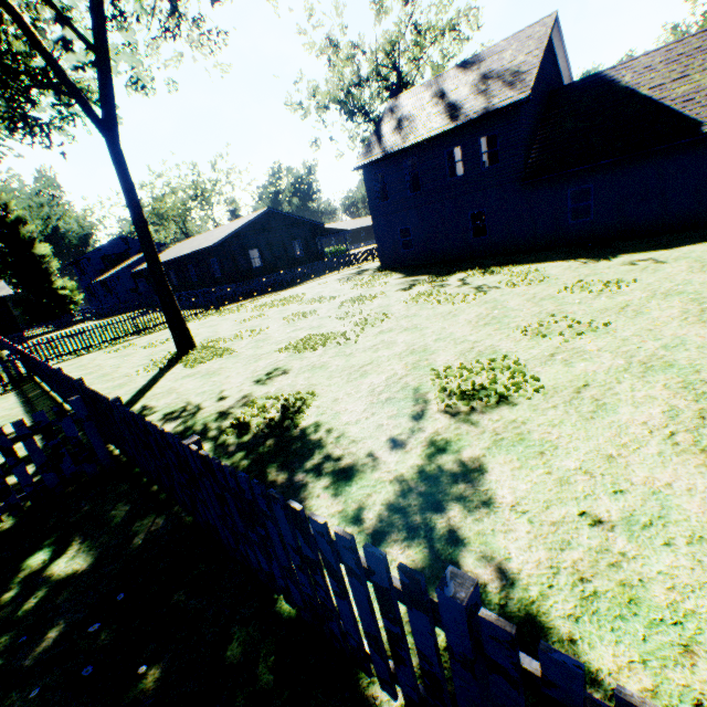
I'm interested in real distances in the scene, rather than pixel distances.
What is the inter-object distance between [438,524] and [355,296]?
14208mm

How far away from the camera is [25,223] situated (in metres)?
49.4

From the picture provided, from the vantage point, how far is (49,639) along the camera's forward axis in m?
3.02

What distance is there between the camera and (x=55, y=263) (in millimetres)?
41469

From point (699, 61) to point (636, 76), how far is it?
223cm

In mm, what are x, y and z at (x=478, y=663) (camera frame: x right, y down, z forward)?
(504, 1246, 1421)

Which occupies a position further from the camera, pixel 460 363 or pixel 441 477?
pixel 460 363

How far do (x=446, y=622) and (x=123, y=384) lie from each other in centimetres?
1174

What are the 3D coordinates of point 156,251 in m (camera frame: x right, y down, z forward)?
(-6.76, -3.50, 12.12)

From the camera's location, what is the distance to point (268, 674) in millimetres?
2398

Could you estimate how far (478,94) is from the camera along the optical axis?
1902 cm

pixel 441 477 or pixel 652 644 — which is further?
pixel 441 477

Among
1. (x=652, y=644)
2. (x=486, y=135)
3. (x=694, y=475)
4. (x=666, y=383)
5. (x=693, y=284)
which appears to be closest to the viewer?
(x=652, y=644)

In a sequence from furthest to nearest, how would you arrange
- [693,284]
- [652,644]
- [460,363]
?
[693,284] > [460,363] > [652,644]

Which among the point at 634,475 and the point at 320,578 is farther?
the point at 634,475

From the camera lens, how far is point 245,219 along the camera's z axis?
3228 cm

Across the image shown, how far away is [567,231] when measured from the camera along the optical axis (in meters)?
17.5

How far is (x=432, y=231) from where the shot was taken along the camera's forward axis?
874 inches

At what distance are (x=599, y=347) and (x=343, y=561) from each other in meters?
6.06

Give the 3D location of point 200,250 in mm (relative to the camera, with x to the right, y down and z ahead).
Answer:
(-12910, -8715, 29828)

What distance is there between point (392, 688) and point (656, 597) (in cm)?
183

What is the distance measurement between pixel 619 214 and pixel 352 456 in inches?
718

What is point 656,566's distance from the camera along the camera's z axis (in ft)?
8.23
